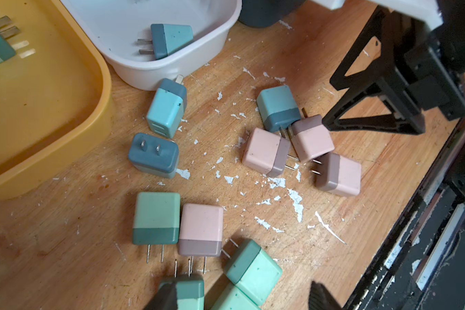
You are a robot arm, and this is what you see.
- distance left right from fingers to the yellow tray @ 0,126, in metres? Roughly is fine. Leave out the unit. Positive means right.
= -0.23
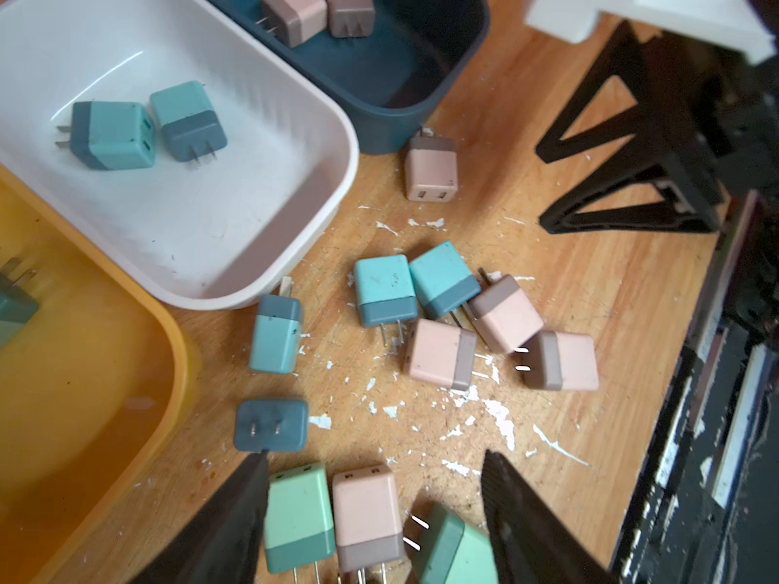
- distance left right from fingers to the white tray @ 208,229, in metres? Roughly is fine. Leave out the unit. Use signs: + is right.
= -0.13
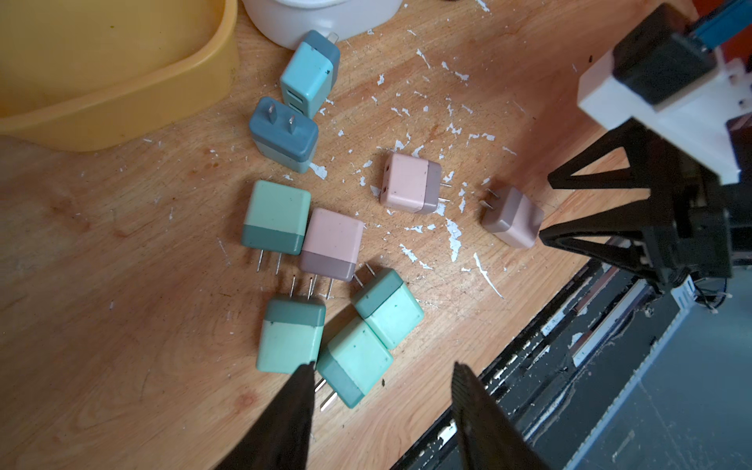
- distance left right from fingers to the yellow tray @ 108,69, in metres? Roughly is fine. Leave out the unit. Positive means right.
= -0.19
